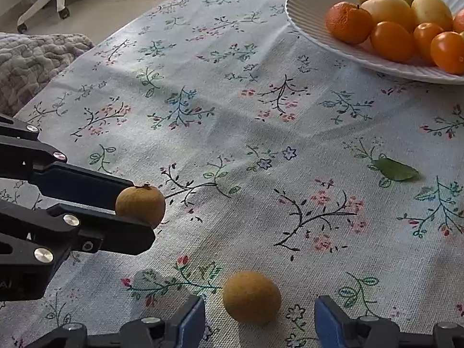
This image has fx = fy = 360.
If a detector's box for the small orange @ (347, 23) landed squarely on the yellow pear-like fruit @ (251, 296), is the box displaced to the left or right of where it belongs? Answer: left
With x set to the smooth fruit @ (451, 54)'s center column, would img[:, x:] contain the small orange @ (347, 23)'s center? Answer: no
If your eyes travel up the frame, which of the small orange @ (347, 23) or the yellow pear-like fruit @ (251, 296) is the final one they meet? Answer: the small orange
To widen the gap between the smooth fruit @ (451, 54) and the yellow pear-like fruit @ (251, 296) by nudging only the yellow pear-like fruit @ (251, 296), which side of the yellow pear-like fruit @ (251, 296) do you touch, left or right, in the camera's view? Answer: right
